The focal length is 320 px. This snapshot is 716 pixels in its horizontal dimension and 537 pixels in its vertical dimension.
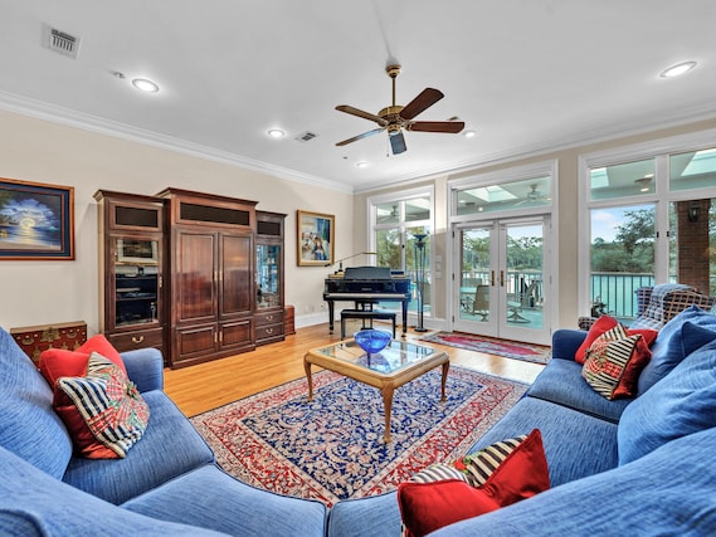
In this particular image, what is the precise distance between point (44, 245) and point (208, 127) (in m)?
2.19

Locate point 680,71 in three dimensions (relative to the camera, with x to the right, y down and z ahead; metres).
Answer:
(2.82, -1.74, 2.95)

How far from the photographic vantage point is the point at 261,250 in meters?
4.84

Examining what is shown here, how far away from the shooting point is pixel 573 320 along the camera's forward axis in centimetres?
443

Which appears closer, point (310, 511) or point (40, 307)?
point (310, 511)

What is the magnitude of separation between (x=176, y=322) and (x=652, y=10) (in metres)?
4.97

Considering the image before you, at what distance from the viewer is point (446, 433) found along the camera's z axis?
232cm

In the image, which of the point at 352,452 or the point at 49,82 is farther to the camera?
the point at 49,82

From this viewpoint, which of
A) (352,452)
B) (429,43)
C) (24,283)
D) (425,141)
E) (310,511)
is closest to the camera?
(310,511)

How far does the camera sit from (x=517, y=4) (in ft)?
6.99

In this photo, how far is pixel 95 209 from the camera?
3.49 meters

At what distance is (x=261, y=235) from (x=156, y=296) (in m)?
1.69

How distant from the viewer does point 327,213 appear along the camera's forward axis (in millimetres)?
6376

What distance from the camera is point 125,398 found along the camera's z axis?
142cm

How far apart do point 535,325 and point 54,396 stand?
532cm

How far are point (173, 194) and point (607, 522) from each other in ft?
13.9

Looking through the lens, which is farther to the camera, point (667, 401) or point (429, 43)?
point (429, 43)

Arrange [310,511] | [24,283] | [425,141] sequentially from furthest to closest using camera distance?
[425,141] > [24,283] > [310,511]

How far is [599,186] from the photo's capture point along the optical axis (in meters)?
4.31

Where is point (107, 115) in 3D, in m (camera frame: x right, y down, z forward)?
(-2.82, -1.72, 3.38)

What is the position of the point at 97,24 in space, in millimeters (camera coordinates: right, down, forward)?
(-1838, -1716, 2116)

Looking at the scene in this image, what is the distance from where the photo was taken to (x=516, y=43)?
2.50 m

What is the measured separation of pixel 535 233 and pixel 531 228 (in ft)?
0.30
